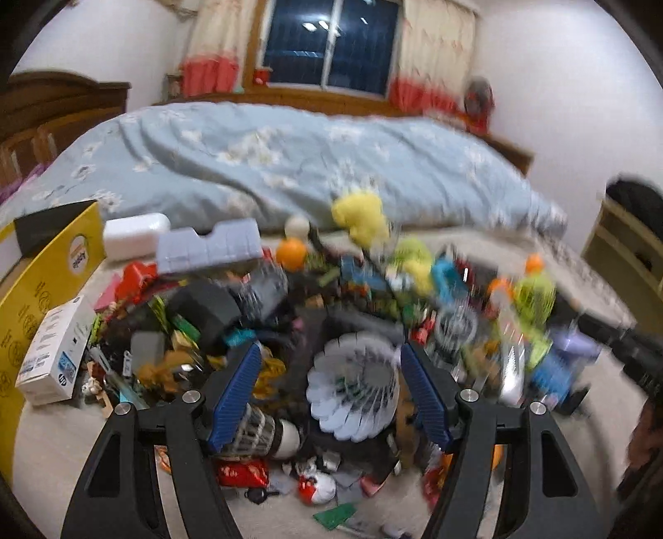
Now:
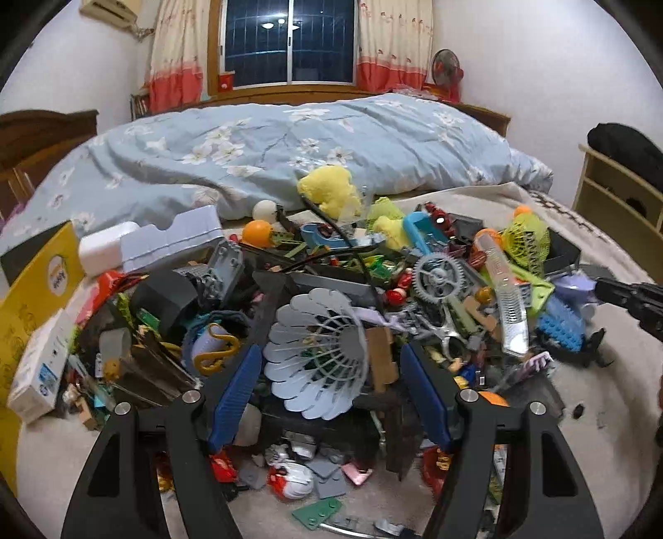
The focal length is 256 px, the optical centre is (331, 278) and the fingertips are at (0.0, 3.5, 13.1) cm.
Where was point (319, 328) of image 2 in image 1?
[354, 360]
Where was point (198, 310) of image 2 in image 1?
[237, 326]
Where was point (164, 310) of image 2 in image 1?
[206, 323]
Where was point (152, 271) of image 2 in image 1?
[190, 278]
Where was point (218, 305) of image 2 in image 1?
[258, 324]
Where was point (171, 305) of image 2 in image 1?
[213, 319]
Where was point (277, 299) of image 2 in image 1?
[320, 329]
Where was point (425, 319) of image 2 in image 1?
[440, 359]
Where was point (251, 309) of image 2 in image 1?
[292, 334]
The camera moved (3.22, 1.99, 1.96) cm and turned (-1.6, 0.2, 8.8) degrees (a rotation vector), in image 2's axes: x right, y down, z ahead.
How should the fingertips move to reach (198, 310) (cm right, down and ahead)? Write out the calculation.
In image 1: (237, 326)
Lens distortion: too large to triangulate
Estimated depth ≈ 17.1 cm
Right of the camera ≈ -9.9 cm
Down from the camera ≈ 2.3 cm
Offset = (right, down, depth) − fingertips = (-9.9, 2.3, 17.1) − (0.0, 3.5, 13.1) = (-9.9, -1.2, 4.0) cm
If I closed now, would that point be between the fingertips? no
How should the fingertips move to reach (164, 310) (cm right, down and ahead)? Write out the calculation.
In image 1: (206, 323)
Lens distortion: too large to triangulate
Estimated depth ≈ 16.1 cm
Right of the camera ≈ -12.6 cm
Down from the camera ≈ 2.4 cm
Offset = (right, down, depth) − fingertips = (-12.6, 2.4, 16.1) − (0.0, 3.5, 13.1) = (-12.6, -1.1, 3.0) cm
If I closed now, would that point be between the fingertips? no
